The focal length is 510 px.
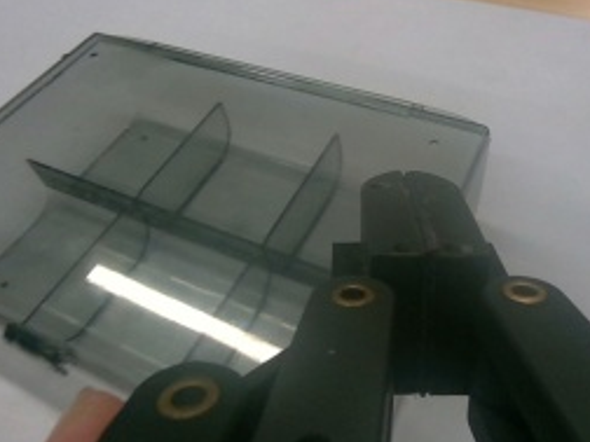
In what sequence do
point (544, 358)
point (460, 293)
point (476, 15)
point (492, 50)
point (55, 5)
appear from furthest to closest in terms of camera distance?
1. point (55, 5)
2. point (476, 15)
3. point (492, 50)
4. point (460, 293)
5. point (544, 358)

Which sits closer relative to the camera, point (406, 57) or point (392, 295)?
point (392, 295)

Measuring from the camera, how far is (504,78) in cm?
24.8

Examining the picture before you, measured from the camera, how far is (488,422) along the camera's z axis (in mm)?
72

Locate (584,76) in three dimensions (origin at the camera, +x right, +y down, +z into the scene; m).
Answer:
(0.145, -0.073, 0.237)

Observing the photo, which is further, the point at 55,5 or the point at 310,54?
the point at 55,5

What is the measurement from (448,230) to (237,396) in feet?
0.148

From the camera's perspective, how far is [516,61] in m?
0.253

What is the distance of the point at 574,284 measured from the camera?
0.576 ft

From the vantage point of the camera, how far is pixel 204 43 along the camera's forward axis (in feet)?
1.028

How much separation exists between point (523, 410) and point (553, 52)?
0.251m

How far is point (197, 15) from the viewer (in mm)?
334

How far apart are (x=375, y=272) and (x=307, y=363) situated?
0.025 m

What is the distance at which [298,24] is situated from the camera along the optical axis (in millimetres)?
309

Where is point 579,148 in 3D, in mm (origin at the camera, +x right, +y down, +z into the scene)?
(127, -33, 211)

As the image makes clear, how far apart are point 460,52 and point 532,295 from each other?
0.229 metres

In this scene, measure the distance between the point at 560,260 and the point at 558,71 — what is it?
0.115 meters

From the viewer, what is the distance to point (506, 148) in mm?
220

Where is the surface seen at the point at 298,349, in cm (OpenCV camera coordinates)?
(0.1, 1.6, 6.4)

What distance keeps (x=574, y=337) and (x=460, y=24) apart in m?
0.263

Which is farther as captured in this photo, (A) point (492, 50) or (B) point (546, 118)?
(A) point (492, 50)

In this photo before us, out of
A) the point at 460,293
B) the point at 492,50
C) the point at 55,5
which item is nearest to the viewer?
the point at 460,293

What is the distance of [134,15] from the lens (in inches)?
13.62
